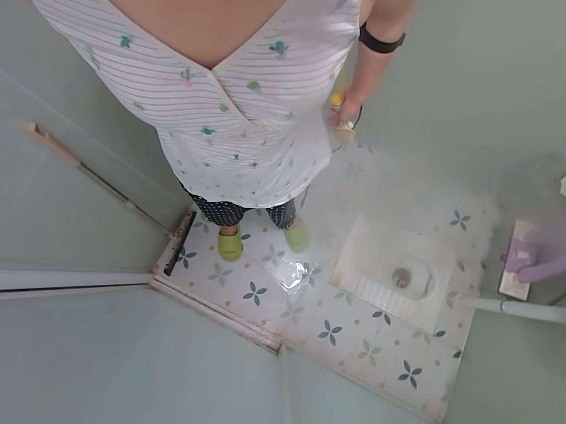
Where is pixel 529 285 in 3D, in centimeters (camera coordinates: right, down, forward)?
(94.8, 28.3, 98.3)

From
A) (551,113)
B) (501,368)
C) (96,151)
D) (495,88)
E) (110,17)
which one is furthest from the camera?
(495,88)

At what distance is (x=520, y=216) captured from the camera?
1093 millimetres

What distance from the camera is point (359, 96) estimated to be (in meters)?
0.571

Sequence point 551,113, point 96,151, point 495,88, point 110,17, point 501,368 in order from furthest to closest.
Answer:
point 495,88 → point 551,113 → point 501,368 → point 96,151 → point 110,17

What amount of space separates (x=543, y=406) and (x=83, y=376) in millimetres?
1546

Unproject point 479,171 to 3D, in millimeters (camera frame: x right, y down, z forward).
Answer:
(1092, -226, 1417)

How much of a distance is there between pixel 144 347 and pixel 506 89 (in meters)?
2.124

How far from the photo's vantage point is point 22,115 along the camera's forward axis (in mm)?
492

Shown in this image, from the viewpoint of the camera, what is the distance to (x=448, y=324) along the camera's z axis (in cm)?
122.4

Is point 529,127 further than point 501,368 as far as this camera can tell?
Yes

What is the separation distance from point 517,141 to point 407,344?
1145 mm

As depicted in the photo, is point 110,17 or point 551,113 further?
point 551,113

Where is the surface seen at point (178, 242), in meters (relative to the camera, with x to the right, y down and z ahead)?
(-0.522, 0.154, 1.281)

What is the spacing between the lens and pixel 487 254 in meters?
1.291

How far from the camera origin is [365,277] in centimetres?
130.4

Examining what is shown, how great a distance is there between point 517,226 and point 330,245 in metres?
0.799

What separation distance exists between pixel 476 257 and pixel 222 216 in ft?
4.233

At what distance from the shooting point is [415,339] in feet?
3.943

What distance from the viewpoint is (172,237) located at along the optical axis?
3.990 feet

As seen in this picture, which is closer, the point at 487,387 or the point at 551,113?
the point at 487,387

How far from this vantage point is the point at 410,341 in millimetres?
1202

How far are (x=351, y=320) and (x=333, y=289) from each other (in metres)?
0.165
